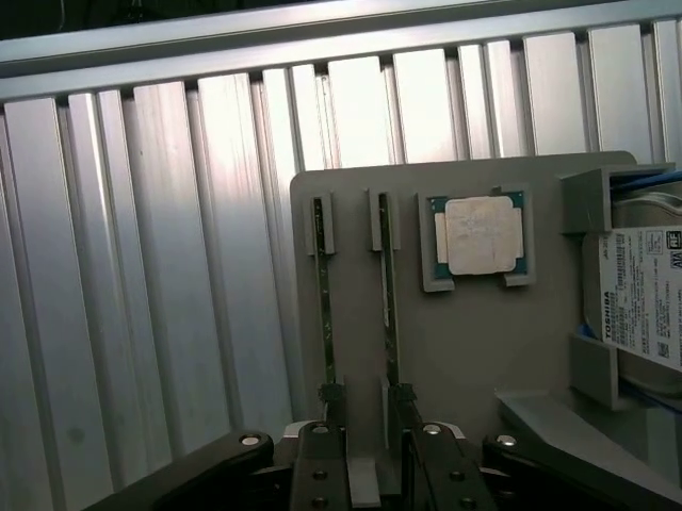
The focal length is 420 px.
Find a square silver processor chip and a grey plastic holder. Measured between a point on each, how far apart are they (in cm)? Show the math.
Square silver processor chip: at (480, 237), depth ≈ 23.5 cm
Grey plastic holder: at (469, 351), depth ≈ 25.1 cm
Difference in the image plane ≈ 6.8 cm
Depth difference = 25.1 − 23.5 = 1.6 cm
Straight-line distance = √(difference in the image plane² + depth difference²) = √(6.8² + 1.6²) = 7.0 cm
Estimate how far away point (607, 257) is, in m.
0.22
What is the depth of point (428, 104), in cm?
25.5
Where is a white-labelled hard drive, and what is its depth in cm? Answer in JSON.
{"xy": [645, 298], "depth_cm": 19.3}
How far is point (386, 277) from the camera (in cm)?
23.5
